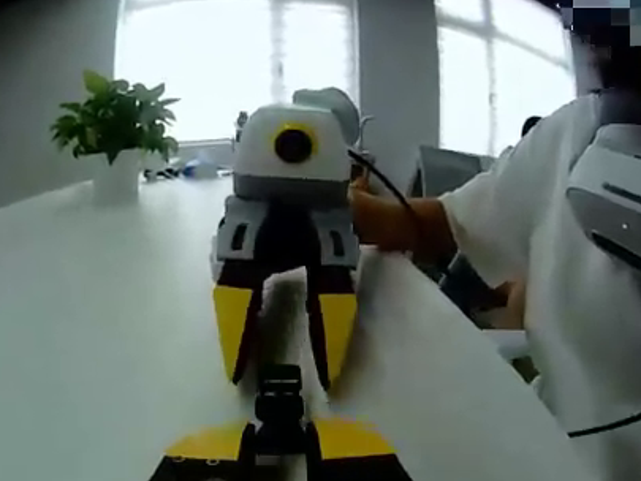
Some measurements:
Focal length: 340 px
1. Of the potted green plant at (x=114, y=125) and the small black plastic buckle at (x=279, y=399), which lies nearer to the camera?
The closer one is the small black plastic buckle.
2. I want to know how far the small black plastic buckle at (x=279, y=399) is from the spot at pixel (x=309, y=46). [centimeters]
roughly 254.9 centimeters
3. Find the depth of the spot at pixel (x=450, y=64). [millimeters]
Approximately 2351 millimeters.
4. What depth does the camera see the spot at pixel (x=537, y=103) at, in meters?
Roughly 2.562 meters.
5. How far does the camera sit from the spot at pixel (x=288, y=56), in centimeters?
Its depth is about 218.7 centimeters.
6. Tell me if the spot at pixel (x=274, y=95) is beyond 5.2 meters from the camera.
No.
